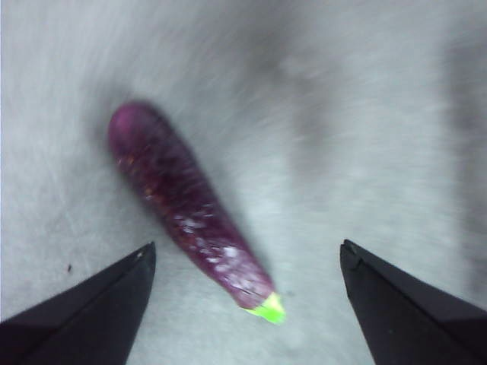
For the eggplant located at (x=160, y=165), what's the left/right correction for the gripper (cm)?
Close to 5.4 cm left.
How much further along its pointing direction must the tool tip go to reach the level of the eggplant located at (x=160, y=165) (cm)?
Something like 8.7 cm.
